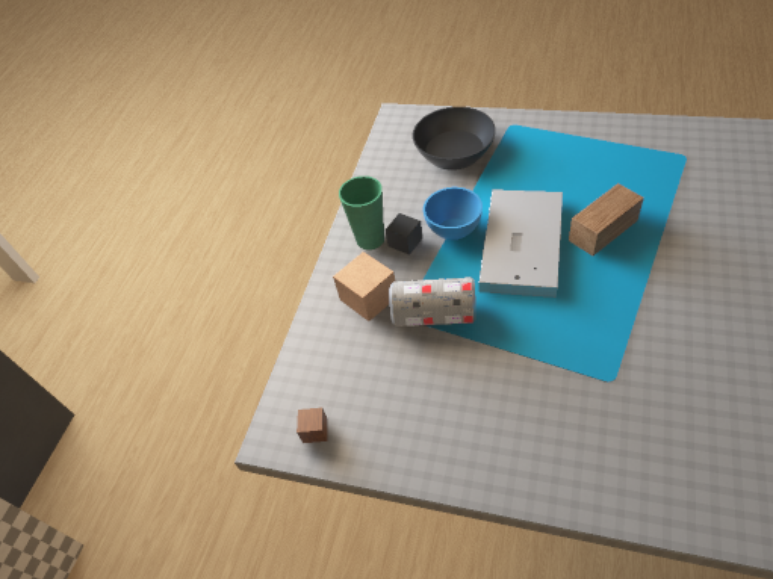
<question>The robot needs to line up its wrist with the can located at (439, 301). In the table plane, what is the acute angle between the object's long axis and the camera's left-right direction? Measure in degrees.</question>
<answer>2</answer>
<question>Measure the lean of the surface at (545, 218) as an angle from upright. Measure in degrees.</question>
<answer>90</answer>
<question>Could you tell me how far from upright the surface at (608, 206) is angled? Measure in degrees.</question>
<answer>90</answer>
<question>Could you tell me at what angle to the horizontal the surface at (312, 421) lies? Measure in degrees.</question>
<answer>0</answer>
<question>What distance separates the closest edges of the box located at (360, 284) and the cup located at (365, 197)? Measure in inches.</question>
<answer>2.0</answer>
